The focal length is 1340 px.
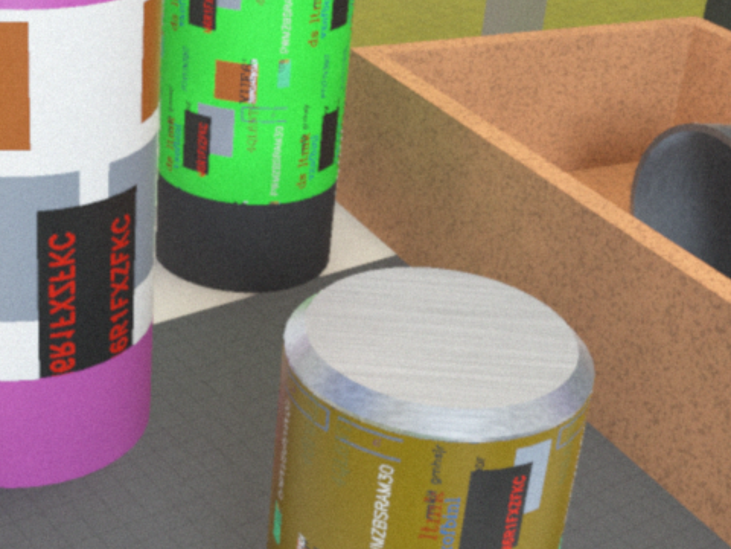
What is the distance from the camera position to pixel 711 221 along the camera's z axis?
587 millimetres

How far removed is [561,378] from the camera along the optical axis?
27.5 cm

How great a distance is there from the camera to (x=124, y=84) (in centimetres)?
37.7

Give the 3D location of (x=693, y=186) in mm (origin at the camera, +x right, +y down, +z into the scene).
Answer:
(139, -37, 580)

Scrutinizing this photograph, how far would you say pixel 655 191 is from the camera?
574 millimetres

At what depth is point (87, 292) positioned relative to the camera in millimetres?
397

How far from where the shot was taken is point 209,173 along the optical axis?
521mm

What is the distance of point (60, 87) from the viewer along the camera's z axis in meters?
0.362

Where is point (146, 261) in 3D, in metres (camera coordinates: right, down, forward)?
(-0.069, -0.004, 0.419)

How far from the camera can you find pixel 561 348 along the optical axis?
0.285 m

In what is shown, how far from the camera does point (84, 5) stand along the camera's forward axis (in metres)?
0.355
